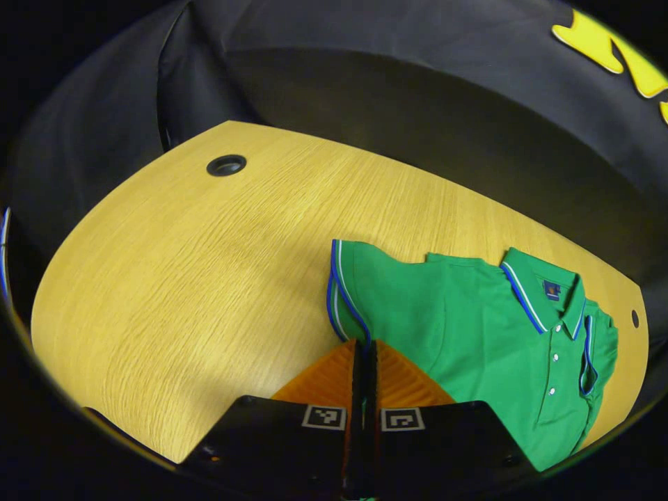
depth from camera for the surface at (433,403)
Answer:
About 6.6 centimeters.
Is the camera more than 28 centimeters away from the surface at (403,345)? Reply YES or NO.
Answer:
NO.
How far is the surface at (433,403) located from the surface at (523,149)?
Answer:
About 30.3 centimeters.
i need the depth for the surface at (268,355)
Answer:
About 13.8 centimeters.
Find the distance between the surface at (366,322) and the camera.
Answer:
About 15.0 centimeters.
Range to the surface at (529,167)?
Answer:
About 18.3 centimeters.
